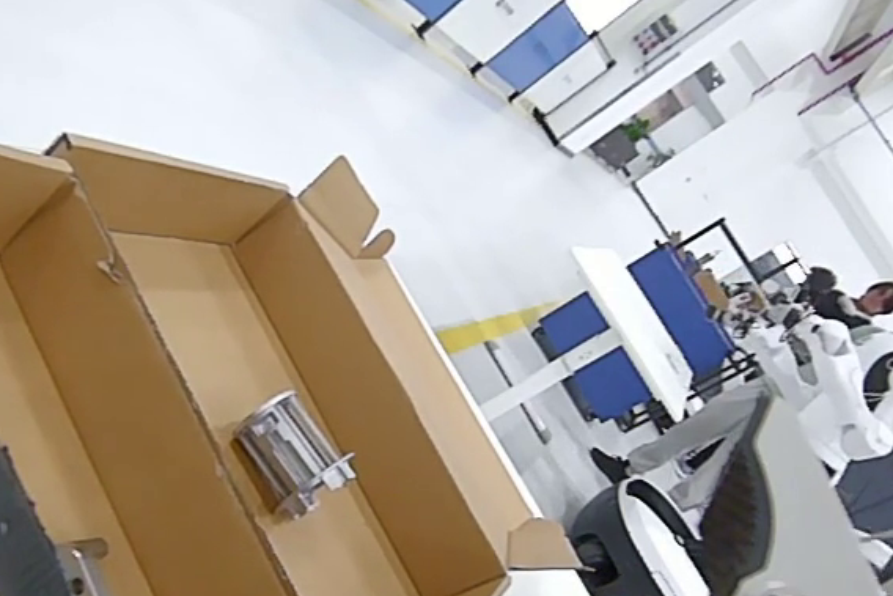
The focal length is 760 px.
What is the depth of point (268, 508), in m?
0.445
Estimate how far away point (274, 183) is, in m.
0.536
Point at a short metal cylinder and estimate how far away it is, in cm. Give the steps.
Position in the image: (288, 456)
Endpoints: (253, 412), (317, 494)
Apparent size = √((317 - 253)² + (494 - 412)²) = 104 px
Actual size ≈ 6.0 cm
Distance = focal length × actual size / apparent size = 760 × 6.0 / 104 = 43.8 cm
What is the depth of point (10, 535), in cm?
9.6
